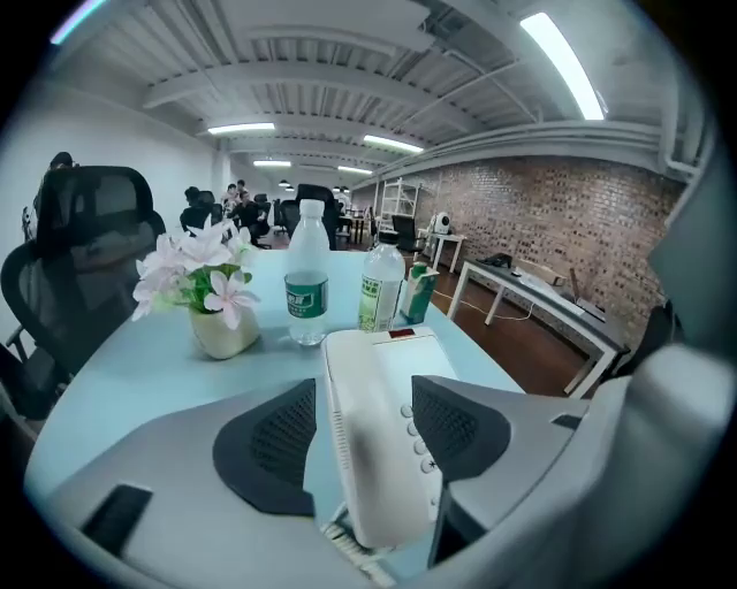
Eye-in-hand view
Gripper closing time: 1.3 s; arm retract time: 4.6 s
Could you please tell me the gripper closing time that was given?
The gripper closing time is 1.3 s.
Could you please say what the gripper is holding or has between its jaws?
A white telephone handset is between its jaws; a firm grip isn't clear.
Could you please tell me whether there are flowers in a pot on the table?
Yes, there are.
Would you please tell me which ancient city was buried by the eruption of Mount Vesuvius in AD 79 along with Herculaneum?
Pompeii
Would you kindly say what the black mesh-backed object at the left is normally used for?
It is a chair, normally used for sitting on.
the depth at the telephone handset at (363, 450)?
0.12 metres.
